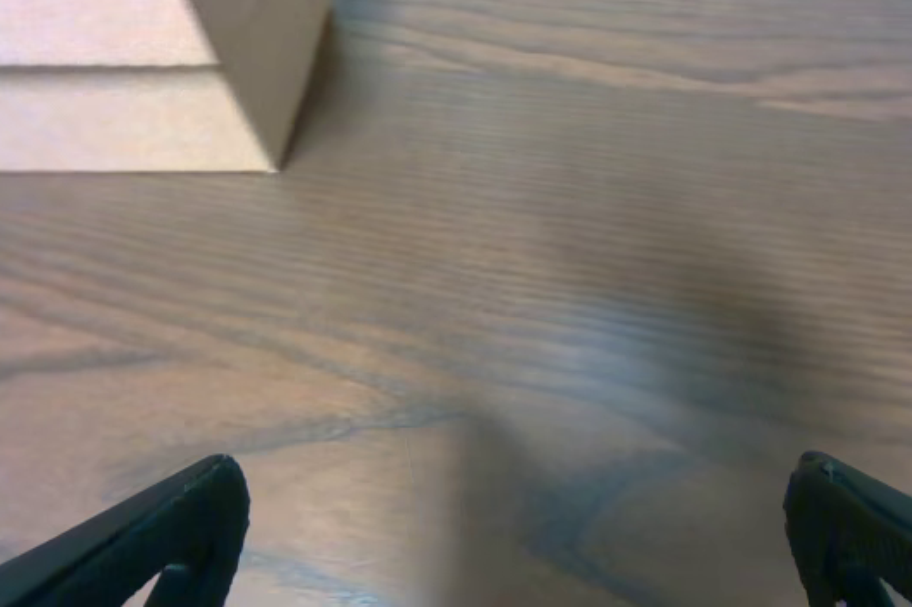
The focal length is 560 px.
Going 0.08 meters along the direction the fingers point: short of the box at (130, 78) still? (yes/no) Yes
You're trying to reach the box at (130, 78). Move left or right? Left
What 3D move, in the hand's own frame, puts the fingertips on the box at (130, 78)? 0.142 meters left, 0.059 meters up, 0.148 meters forward
